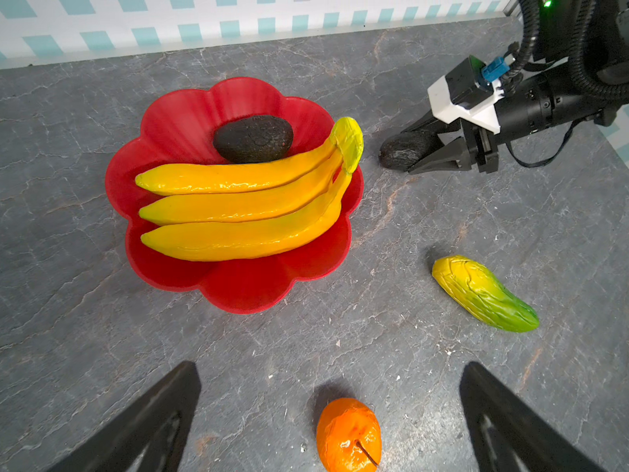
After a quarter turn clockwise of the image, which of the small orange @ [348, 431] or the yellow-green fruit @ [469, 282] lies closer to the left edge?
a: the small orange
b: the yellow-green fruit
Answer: a: the small orange
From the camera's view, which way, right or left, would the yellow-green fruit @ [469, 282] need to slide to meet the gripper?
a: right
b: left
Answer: b: left
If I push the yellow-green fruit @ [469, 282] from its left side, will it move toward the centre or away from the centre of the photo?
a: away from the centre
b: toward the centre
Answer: a: away from the centre
